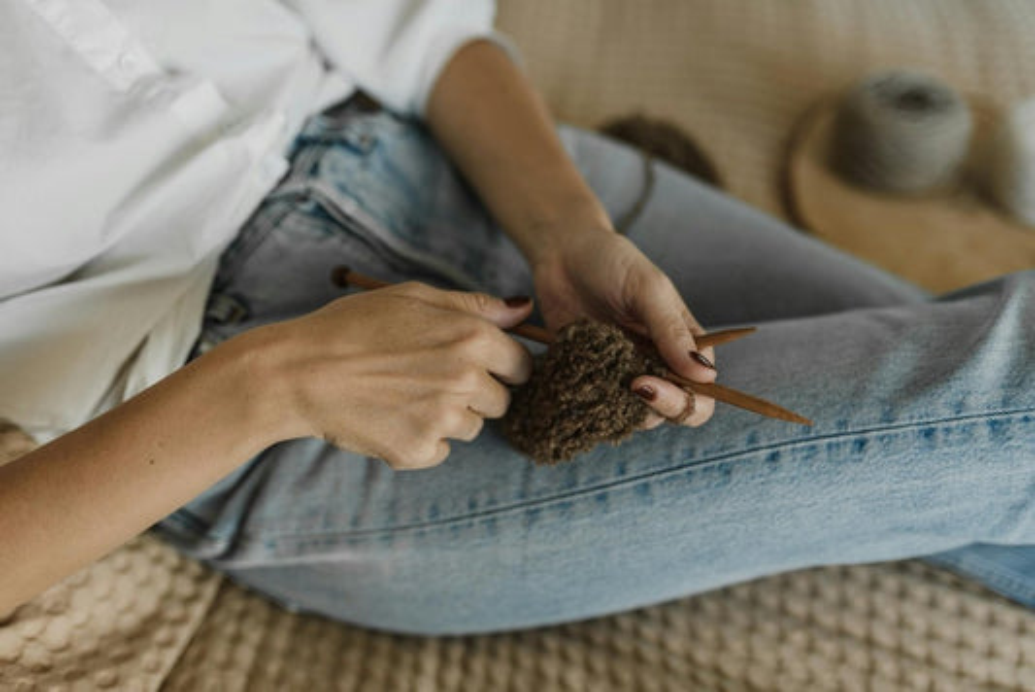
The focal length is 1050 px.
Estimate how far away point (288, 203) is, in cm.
55.0
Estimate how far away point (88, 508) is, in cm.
43.5
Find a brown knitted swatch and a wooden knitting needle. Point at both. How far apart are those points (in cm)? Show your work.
Brown knitted swatch: pixel (579, 393), depth ≈ 45.6 cm
Wooden knitting needle: pixel (676, 380), depth ≈ 46.1 cm
Gap in the image plane ≈ 4.3 cm
Depth gap = 46.1 − 45.6 = 0.5 cm
Straight-line distance = √(gap in the image plane² + depth gap²) = √(4.3² + 0.5²) = 4.3 cm
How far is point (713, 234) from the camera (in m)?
0.61
